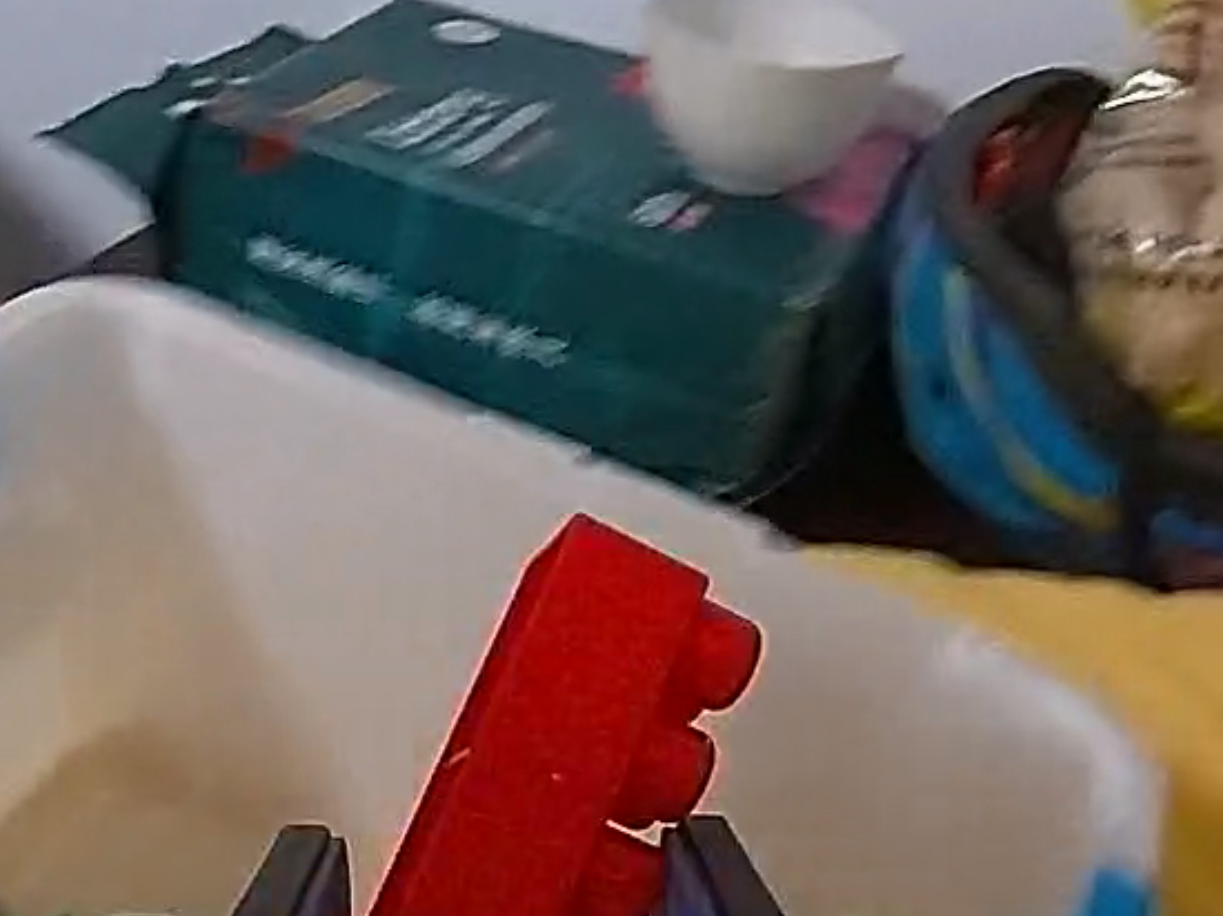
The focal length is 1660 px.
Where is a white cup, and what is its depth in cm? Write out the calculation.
Position in the image: (761, 83)
Endpoints: (645, 87), (886, 87)
Span in pixels = 886 − 645 = 241 px
Actual span ≈ 9.1 cm
Depth = focal length × actual span ÷ span in pixels = 1660 × 9.1 ÷ 241 = 62.7 cm
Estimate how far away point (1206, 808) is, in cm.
43.2
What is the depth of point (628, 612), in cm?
14.8
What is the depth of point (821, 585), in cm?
33.2
